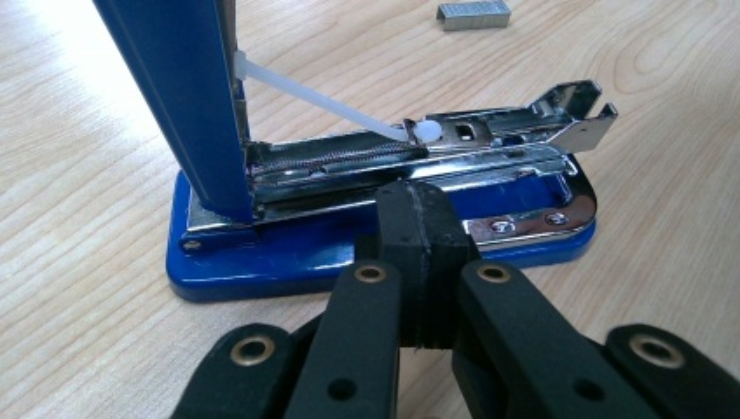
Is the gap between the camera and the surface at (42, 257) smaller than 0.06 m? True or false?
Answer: False.
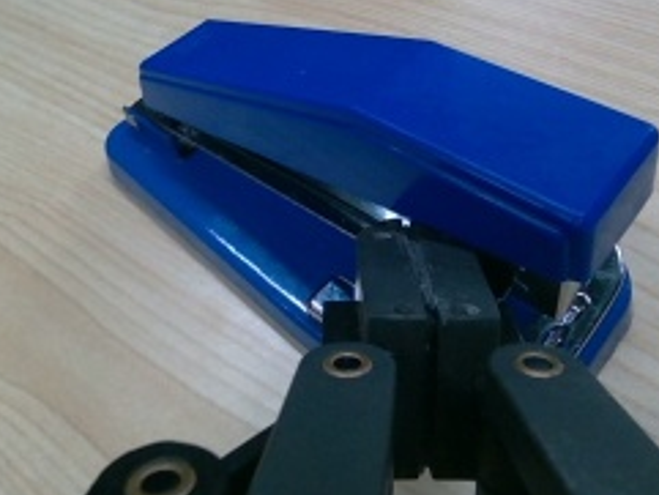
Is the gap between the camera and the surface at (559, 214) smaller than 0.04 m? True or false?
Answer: False.
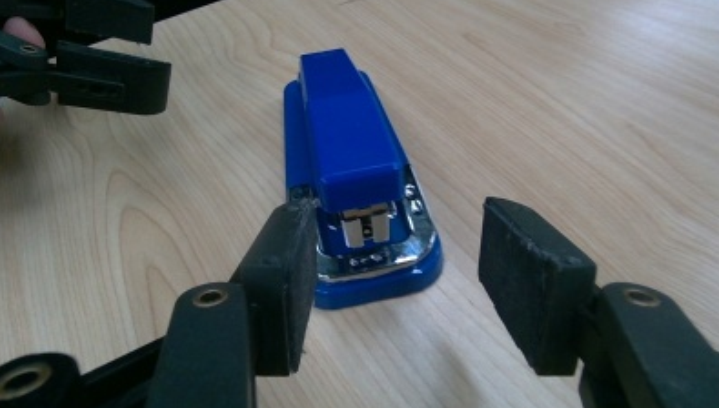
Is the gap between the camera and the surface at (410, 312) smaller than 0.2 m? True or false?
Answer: True.
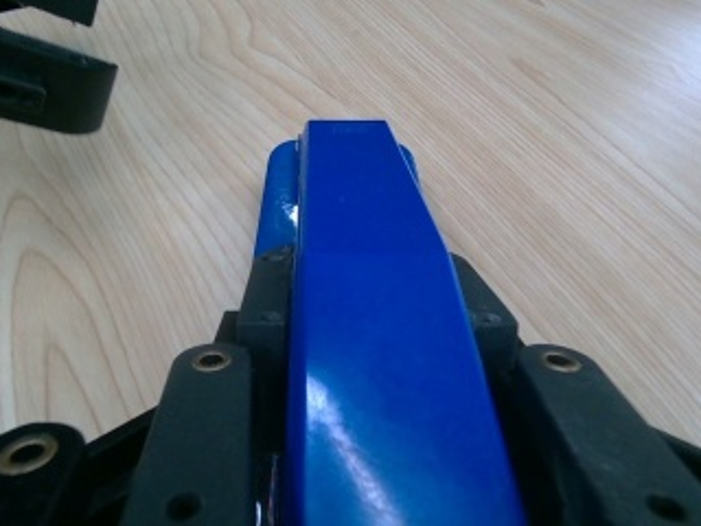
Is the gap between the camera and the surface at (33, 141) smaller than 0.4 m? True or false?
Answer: True.
